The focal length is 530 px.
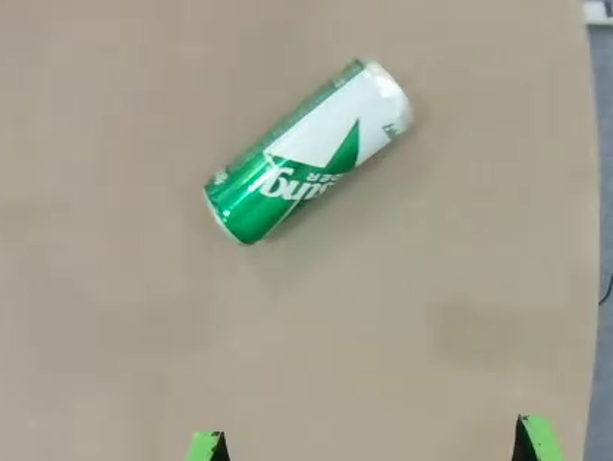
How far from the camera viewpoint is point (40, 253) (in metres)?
0.469

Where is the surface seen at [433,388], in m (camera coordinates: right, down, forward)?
(0.088, 0.108, 0.350)

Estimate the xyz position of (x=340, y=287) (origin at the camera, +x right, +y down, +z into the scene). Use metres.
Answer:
(0.024, 0.039, 0.372)

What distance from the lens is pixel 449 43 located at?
0.348 meters

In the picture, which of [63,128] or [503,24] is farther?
[63,128]

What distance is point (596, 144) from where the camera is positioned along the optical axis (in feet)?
1.044

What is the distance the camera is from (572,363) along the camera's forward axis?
12.58 inches

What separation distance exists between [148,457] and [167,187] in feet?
0.777

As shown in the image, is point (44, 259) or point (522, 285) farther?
point (44, 259)

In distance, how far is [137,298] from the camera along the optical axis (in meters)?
0.430

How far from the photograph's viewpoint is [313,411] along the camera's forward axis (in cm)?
37.9

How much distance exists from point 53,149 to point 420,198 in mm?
337

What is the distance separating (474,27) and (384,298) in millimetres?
200

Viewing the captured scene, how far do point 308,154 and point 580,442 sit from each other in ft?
0.884

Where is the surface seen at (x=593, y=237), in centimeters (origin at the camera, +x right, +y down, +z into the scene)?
(18.9, 0.2, 31.9)

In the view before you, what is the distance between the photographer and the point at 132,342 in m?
0.432

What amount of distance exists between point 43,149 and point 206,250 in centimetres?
20.8

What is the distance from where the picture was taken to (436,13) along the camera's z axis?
1.152ft

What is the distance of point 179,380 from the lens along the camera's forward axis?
0.417 metres

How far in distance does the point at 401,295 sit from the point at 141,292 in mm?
214

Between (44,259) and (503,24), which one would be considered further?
(44,259)
